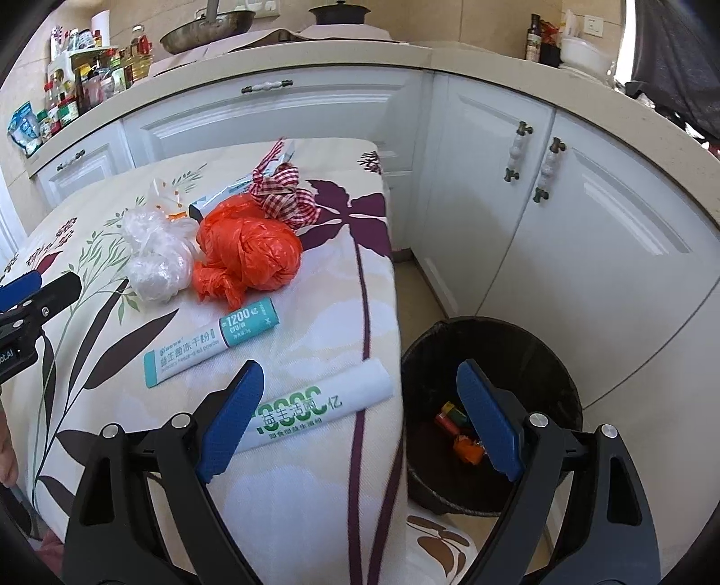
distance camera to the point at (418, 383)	388 mm
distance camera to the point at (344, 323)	150 mm
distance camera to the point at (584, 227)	309 mm
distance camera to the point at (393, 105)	603 mm
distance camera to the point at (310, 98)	541 mm
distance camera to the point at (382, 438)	109 mm
